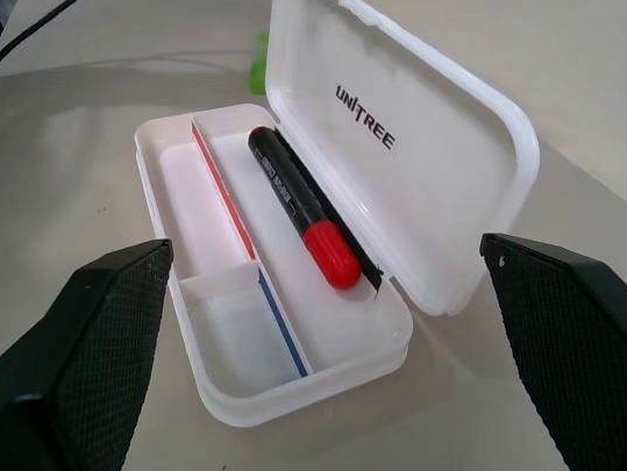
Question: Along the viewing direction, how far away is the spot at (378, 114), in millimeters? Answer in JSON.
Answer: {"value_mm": 197}

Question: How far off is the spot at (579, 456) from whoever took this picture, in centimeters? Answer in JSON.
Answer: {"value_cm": 7.2}

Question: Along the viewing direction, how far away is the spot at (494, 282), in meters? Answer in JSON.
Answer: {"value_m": 0.100}

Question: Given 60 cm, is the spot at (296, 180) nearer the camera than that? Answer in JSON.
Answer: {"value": true}

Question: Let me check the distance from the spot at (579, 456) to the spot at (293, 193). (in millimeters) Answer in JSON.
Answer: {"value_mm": 189}

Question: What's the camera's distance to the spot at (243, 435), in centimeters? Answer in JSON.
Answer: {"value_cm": 17.2}

